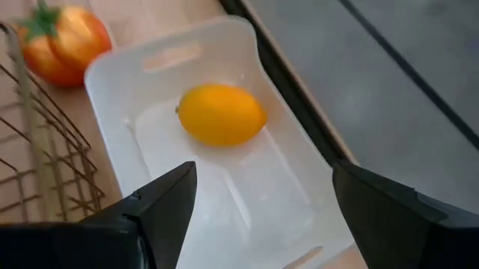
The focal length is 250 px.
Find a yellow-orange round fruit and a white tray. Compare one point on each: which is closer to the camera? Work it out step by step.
Yellow-orange round fruit: at (223, 113), depth ≈ 20.4 cm
White tray: at (247, 186), depth ≈ 23.0 cm
Depths: 20.4 < 23.0
Closer to the camera: yellow-orange round fruit
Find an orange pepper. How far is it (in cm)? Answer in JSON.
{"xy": [64, 41], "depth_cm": 22.0}
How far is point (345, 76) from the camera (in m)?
1.46
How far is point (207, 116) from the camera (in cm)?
20.6
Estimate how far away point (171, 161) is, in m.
0.23
